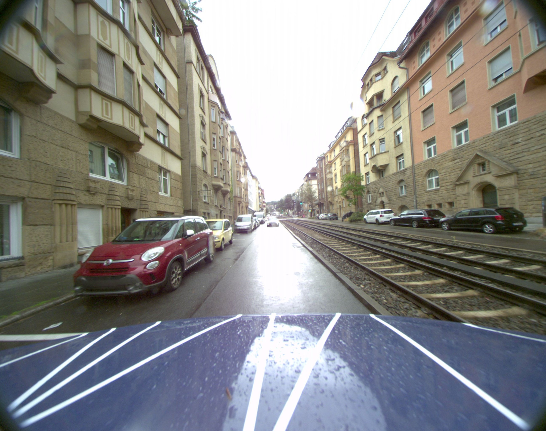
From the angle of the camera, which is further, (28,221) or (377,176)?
(377,176)

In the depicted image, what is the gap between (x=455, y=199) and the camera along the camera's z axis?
1698cm

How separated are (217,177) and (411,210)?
23.0m

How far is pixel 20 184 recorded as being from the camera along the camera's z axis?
5.19 metres

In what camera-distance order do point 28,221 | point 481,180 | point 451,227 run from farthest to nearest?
1. point 481,180
2. point 451,227
3. point 28,221

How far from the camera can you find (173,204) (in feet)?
42.9

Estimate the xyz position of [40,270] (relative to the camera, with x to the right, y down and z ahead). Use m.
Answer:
(-6.77, 1.54, 5.57)

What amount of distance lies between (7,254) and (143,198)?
17.4 ft

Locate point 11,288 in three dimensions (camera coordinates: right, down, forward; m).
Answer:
(-6.56, 1.76, 4.79)

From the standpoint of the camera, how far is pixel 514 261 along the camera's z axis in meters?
5.52

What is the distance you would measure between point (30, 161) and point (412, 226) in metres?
22.8

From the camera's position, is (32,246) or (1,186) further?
(32,246)

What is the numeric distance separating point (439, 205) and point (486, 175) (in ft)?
16.6

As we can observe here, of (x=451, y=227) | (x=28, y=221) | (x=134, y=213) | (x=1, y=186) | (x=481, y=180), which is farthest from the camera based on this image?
(x=481, y=180)

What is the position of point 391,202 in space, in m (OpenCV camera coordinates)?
(16.04, -2.00, 26.19)

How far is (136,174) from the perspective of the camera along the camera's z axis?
9688mm

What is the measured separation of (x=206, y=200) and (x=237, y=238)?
25.5 feet

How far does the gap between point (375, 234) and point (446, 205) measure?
10.6m

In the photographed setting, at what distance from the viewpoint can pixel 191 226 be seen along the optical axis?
18.2 ft

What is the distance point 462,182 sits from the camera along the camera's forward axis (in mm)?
15894

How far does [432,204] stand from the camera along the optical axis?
1944 cm

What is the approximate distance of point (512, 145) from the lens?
12714 millimetres

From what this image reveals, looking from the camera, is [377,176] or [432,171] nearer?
[432,171]
